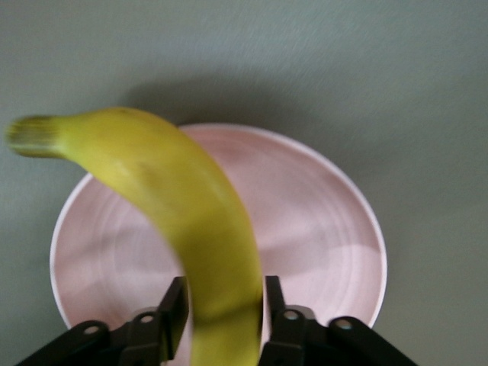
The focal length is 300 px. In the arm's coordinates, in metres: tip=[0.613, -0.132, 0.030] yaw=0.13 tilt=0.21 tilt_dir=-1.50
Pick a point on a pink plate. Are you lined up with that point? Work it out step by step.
Pink plate: pixel (114, 268)
Spot straight below the gripper: (226, 291)
Offset right in the image: about -0.074 m
Offset up in the image: about -0.003 m
Image right, in the arm's axes = (cos(yaw), sin(yaw)) = (cos(0.13), sin(0.13)) = (0.992, 0.130)
Image up, in the arm's axes = (-sin(yaw), cos(yaw)) = (-0.130, 0.992)
Move = offset right * image right + offset up * image up = -0.074 * (0.992, 0.130) + (-0.003) * (-0.130, 0.992) = (-0.073, -0.013) m
Goal = tip + move = (0.613, -0.132) + (-0.073, -0.013) = (0.540, -0.145) m
Distance to move = sqrt((-0.073)^2 + (-0.013)^2) = 0.074 m
Lined up (within 0.02 m)? 0.074 >= 0.02, so no
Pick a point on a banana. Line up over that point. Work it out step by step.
Banana: pixel (133, 150)
Spot straight below the gripper: (226, 291)
Offset right in the image: about -0.031 m
Offset up in the image: about 0.085 m
Image right, in the arm's axes = (cos(yaw), sin(yaw)) = (cos(0.13), sin(0.13)) = (0.992, 0.130)
Image up, in the arm's axes = (-sin(yaw), cos(yaw)) = (-0.130, 0.992)
Move = offset right * image right + offset up * image up = -0.031 * (0.992, 0.130) + 0.085 * (-0.130, 0.992) = (-0.042, 0.080) m
Goal = tip + move = (0.613, -0.132) + (-0.042, 0.080) = (0.571, -0.052) m
Distance to move = sqrt((-0.042)^2 + 0.080^2) = 0.090 m
Lined up to begin with (within 0.02 m)? 0.090 >= 0.02, so no
